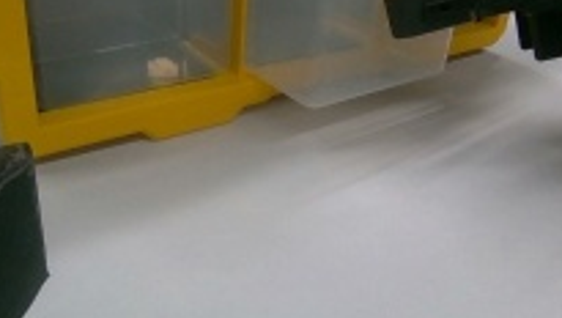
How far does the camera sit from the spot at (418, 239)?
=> Maybe 10.7 in.
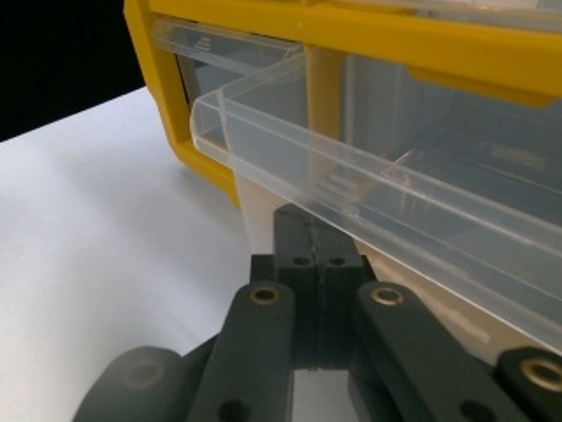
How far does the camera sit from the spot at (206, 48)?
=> Maybe 7.1 in.
